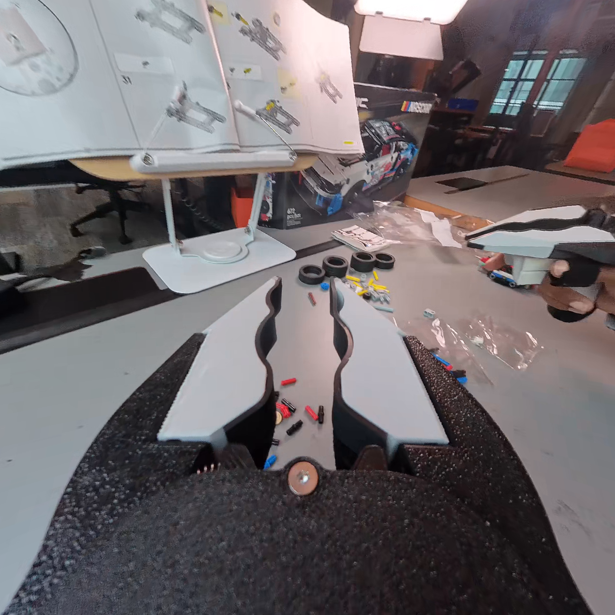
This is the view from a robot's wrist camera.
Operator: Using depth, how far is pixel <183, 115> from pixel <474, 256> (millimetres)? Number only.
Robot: 562
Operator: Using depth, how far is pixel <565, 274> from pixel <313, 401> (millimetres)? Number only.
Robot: 260
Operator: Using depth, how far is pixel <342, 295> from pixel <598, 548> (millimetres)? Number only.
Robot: 263
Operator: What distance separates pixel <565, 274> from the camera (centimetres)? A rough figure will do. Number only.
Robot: 24
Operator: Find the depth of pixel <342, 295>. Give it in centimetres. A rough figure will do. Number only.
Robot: 12
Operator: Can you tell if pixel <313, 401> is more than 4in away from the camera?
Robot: yes
